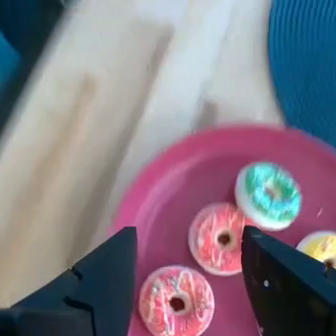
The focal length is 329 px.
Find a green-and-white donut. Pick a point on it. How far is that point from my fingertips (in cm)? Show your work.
Where the fingertips would meet: at (190, 240), depth ≈ 10.9 cm
Green-and-white donut: at (268, 195), depth ≈ 21.7 cm
Forward = object depth − fingertip depth = 21.7 − 10.9 = 10.8 cm
Right of the fingertips ≈ 6.2 cm
Down from the fingertips ≈ -1.1 cm
Total distance = √(forward² + right² + down²) = √(10.8² + 6.2² + (-1.1)²) = 12.5 cm
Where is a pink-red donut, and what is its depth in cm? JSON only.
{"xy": [217, 238], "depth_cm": 21.2}
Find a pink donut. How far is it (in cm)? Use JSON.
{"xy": [176, 298], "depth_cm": 20.4}
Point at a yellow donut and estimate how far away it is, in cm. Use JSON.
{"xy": [330, 252], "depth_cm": 21.4}
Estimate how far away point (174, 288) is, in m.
0.202
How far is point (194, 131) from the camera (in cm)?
25.5
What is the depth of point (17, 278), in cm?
22.4
